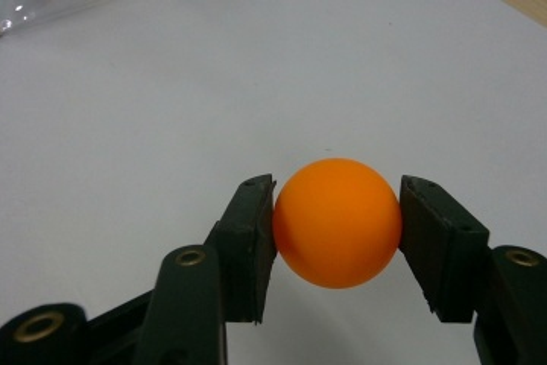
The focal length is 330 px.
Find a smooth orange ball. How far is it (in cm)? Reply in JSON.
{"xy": [338, 215], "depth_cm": 7.7}
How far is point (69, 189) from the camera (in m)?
0.169
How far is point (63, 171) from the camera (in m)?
0.173
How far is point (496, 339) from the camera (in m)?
0.064
